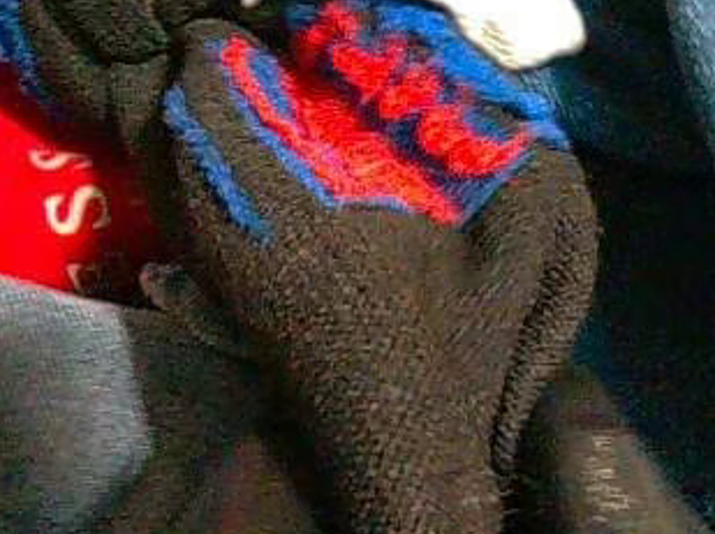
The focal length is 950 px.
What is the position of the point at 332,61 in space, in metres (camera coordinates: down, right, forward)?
(-0.022, -0.003, 0.102)

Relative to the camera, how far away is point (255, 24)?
11.1 centimetres

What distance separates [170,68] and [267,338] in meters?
0.052

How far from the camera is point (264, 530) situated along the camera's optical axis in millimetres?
62

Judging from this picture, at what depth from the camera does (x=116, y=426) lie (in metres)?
0.108

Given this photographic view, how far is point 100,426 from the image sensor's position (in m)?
0.108

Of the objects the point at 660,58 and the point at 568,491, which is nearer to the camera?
the point at 568,491

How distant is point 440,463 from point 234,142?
0.042 m

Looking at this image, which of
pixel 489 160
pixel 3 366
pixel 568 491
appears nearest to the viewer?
pixel 568 491

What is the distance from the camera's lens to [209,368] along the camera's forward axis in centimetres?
11.4

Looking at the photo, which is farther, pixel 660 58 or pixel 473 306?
pixel 660 58

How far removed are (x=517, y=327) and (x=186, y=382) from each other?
0.049 m

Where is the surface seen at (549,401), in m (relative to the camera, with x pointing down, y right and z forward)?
(0.011, 0.015, 0.075)

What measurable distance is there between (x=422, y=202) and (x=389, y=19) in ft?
0.079

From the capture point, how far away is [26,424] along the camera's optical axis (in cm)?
10.8

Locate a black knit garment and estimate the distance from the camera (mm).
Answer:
[382,283], 74 mm

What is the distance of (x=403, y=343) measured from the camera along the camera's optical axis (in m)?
0.070

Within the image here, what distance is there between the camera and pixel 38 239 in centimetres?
13.5
